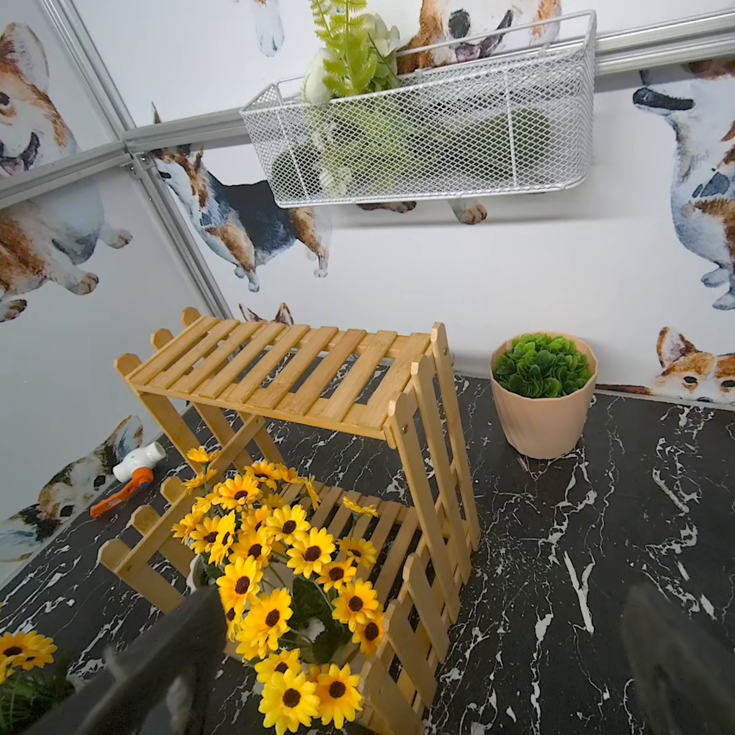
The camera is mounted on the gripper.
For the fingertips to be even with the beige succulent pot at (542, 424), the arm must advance 37.4 cm.
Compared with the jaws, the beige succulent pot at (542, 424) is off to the right.
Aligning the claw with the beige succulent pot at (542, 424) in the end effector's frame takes 14.4 cm right and 19.8 cm down.
